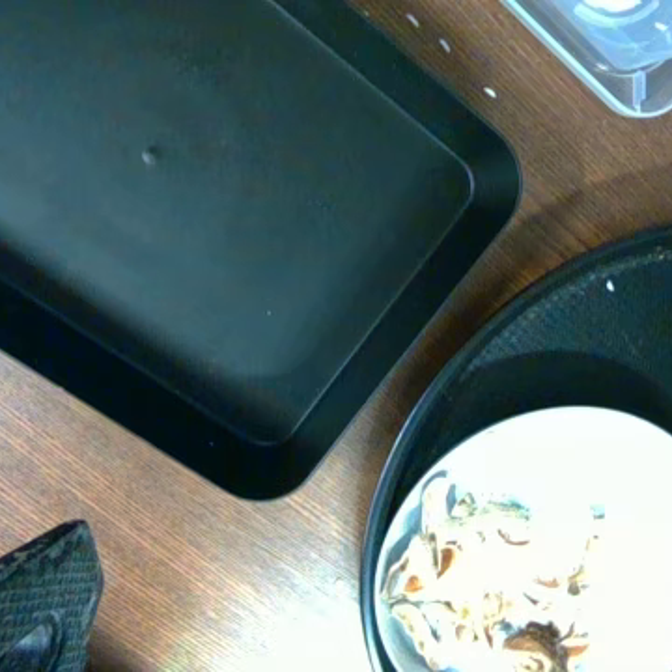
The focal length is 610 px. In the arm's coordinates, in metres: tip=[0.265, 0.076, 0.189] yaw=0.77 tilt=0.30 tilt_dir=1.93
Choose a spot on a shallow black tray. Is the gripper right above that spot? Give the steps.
Shallow black tray: pixel (195, 193)
Going straight down, the gripper lands at: (345, 331)
Error right in the picture ≈ -0.067 m
Error up in the picture ≈ 0.063 m
Picture right, in the arm's axes = (cos(yaw), sin(yaw)) = (cos(0.77), sin(0.77)) = (0.718, 0.696)
Picture up, in the arm's axes = (-sin(yaw), cos(yaw)) = (-0.696, 0.718)
Move = error right * picture right + error up * picture up = -0.067 * (0.718, 0.696) + 0.063 * (-0.696, 0.718) = (-0.092, -0.001) m
Target = tip + move = (0.265, 0.076) + (-0.092, -0.001) = (0.173, 0.075) m
Length of the move = sqrt((-0.092)^2 + (-0.001)^2) = 0.092 m
Lined up (within 0.02 m)? 0.092 >= 0.02, so no
